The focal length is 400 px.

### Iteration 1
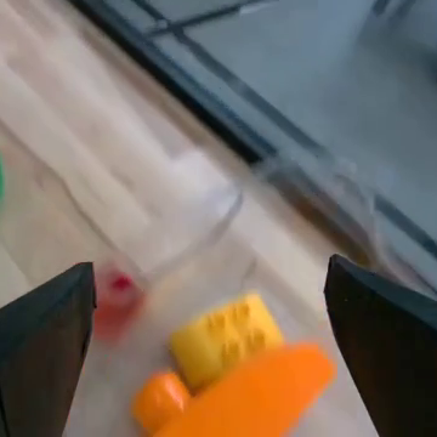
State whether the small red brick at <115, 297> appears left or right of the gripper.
left


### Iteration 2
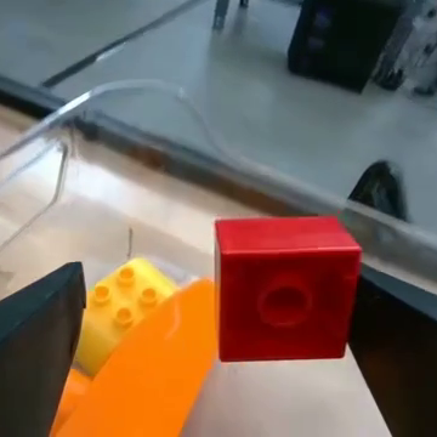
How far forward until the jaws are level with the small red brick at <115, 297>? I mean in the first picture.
~0.104 m


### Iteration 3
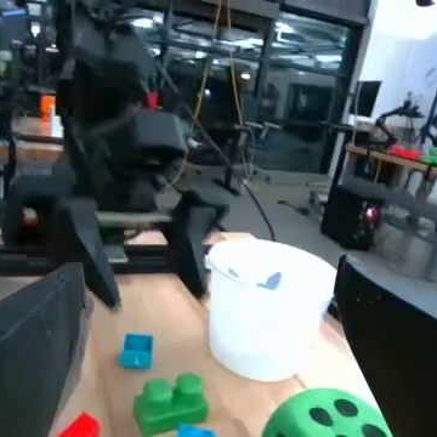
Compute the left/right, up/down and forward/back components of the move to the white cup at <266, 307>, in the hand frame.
right: 0.075 m, then down: 0.170 m, then forward: 0.240 m

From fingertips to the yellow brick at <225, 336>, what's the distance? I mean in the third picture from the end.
~0.111 m


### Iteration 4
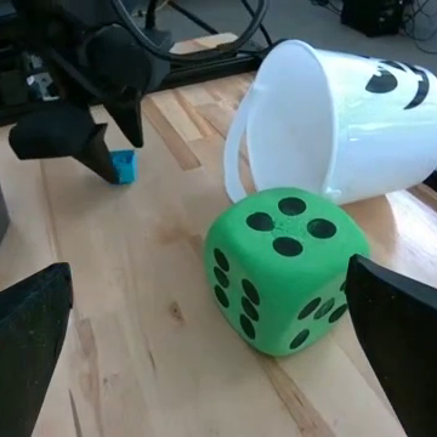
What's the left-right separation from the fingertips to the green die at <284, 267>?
right: 0.047 m

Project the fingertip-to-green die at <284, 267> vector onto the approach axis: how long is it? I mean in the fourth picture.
~0.095 m

